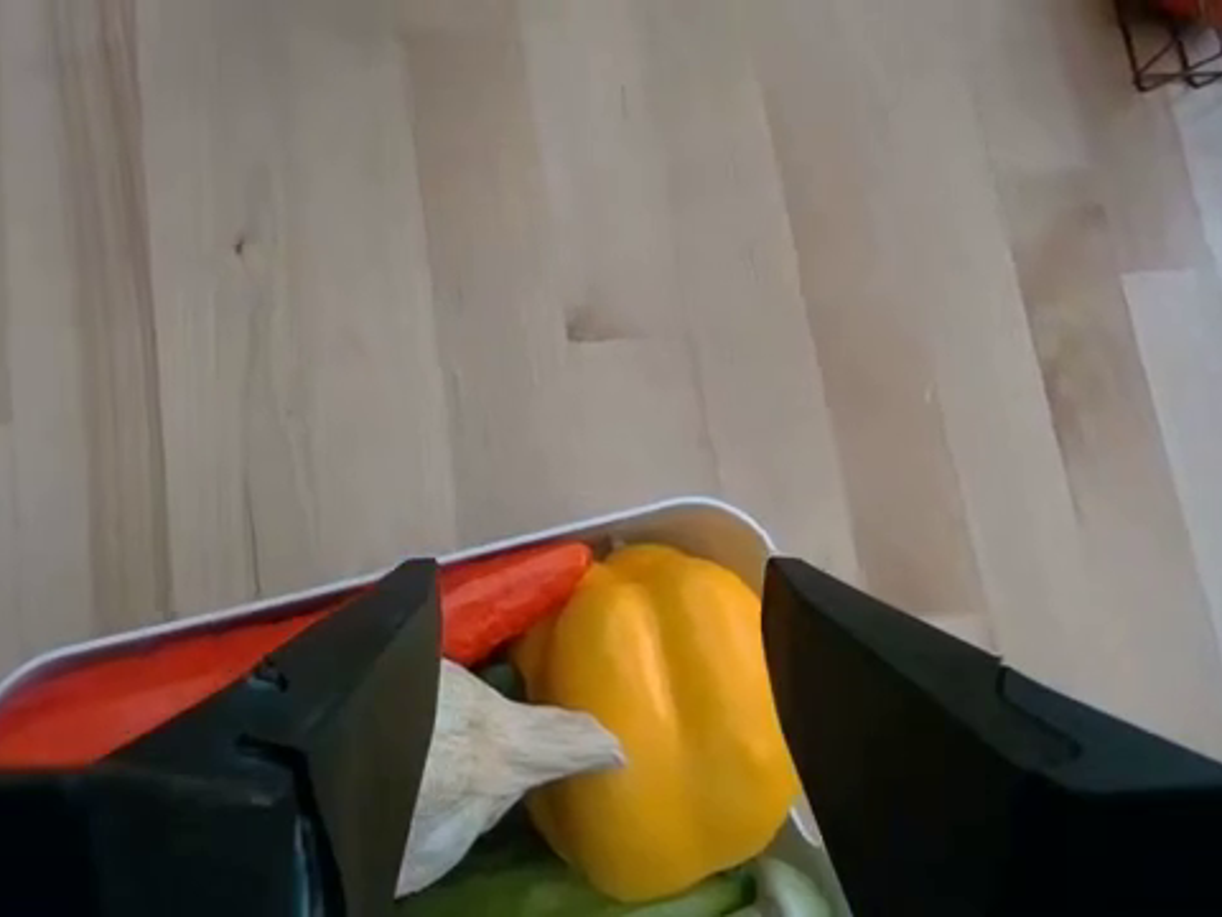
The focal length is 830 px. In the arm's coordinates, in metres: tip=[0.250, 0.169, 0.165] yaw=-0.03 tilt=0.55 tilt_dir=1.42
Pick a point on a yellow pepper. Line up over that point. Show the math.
Yellow pepper: pixel (663, 689)
Going straight down, the gripper lands at: (549, 606)
Error right in the image ~ 0.026 m
Error up in the image ~ -0.018 m
Image right, in the arm's axes = (cos(yaw), sin(yaw)) = (cos(-0.03), sin(-0.03)) = (1.000, -0.030)
Image up, in the arm's axes = (-sin(yaw), cos(yaw)) = (0.030, 1.000)
Move = error right * image right + error up * image up = 0.026 * (1.000, -0.030) + (-0.018) * (0.030, 1.000) = (0.025, -0.019) m
Goal = tip + move = (0.250, 0.169) + (0.025, -0.019) = (0.275, 0.150) m
Length of the move = sqrt(0.025**2 + (-0.019)**2) = 0.031 m
Already lined up (within 0.02 m)? 0.031 >= 0.02, so no
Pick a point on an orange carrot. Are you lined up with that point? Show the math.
Orange carrot: pixel (146, 691)
Going straight down, the gripper lands at: (549, 606)
Error right in the image ~ -0.088 m
Error up in the image ~ -0.019 m
Image right, in the arm's axes = (cos(yaw), sin(yaw)) = (cos(-0.03), sin(-0.03)) = (1.000, -0.030)
Image up, in the arm's axes = (-sin(yaw), cos(yaw)) = (0.030, 1.000)
Move = error right * image right + error up * image up = -0.088 * (1.000, -0.030) + (-0.019) * (0.030, 1.000) = (-0.089, -0.016) m
Goal = tip + move = (0.250, 0.169) + (-0.089, -0.016) = (0.161, 0.153) m
Length of the move = sqrt((-0.089)**2 + (-0.016)**2) = 0.090 m
Lined up (within 0.02 m)? 0.090 >= 0.02, so no
